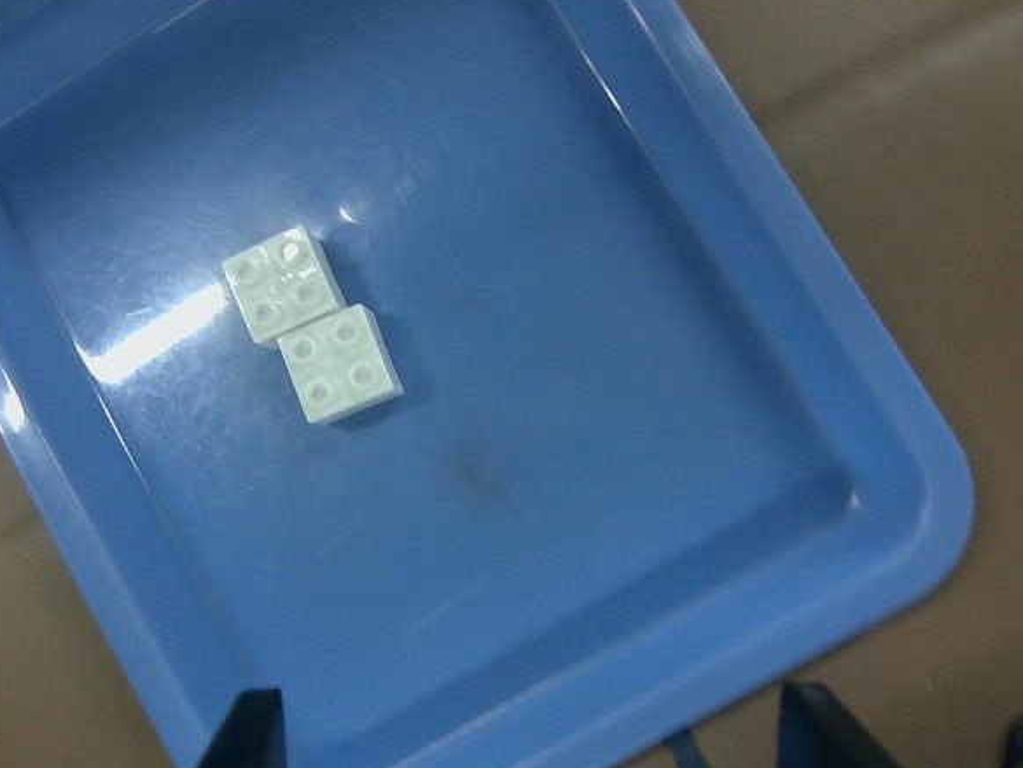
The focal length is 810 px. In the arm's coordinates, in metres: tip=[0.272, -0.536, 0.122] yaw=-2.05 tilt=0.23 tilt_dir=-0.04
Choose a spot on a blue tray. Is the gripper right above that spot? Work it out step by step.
Blue tray: at (663, 467)
Where the gripper would land: (539, 618)
Error right in the picture ~ 0.043 m
Error up in the picture ~ 0.051 m
Picture right, in the arm's axes = (cos(yaw), sin(yaw)) = (cos(-2.05), sin(-2.05)) = (-0.461, -0.887)
Picture up, in the arm's axes = (-sin(yaw), cos(yaw)) = (0.887, -0.461)
Move = error right * picture right + error up * picture up = 0.043 * (-0.461, -0.887) + 0.051 * (0.887, -0.461) = (0.025, -0.062) m
Goal = tip + move = (0.272, -0.536) + (0.025, -0.062) = (0.297, -0.598) m
Length of the move = sqrt(0.025**2 + (-0.062)**2) = 0.067 m
Lined up (within 0.02 m)? 0.067 >= 0.02, so no
